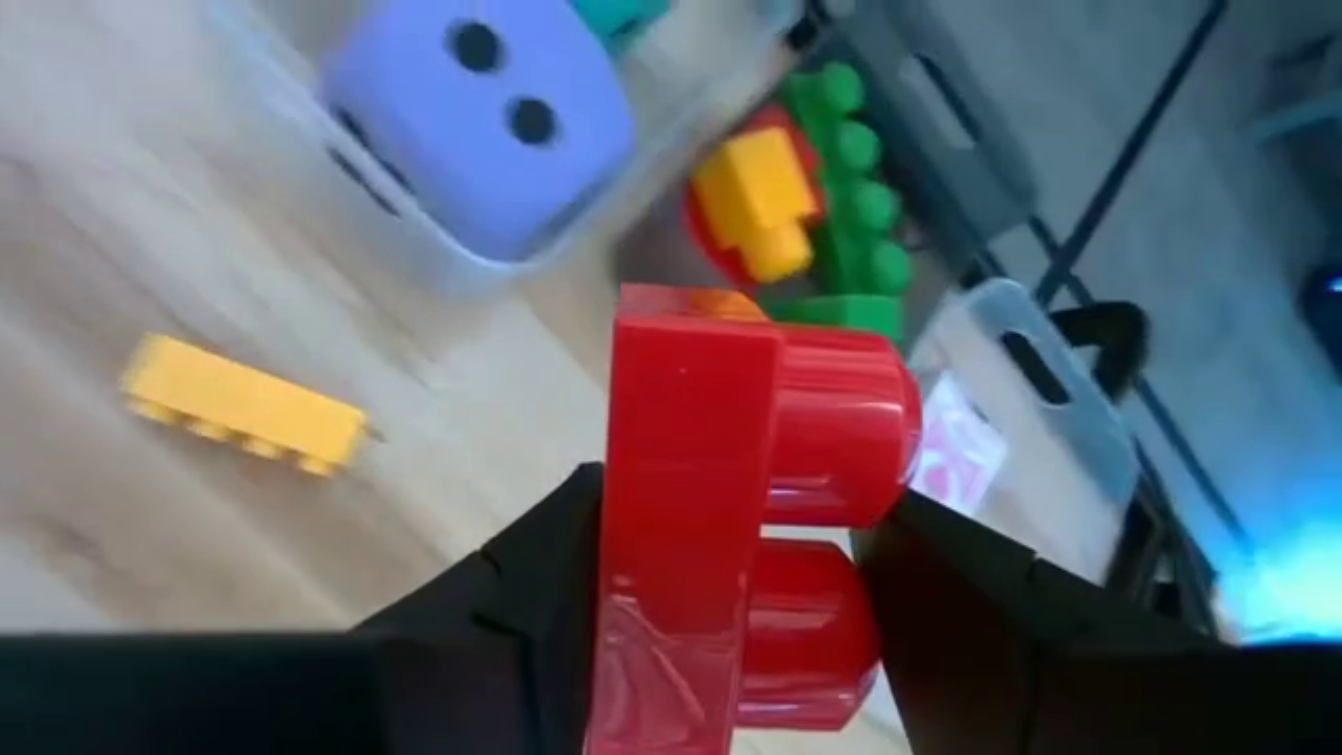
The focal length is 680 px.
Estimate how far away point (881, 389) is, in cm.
8.1
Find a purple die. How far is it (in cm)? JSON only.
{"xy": [483, 116], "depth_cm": 20.6}
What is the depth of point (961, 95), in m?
0.350
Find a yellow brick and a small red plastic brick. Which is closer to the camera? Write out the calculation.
Yellow brick: pixel (240, 403), depth ≈ 21.1 cm
Small red plastic brick: pixel (732, 523), depth ≈ 7.9 cm
Compare the depths: 7.9 < 21.1
Closer to the camera: small red plastic brick
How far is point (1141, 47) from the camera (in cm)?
246.1
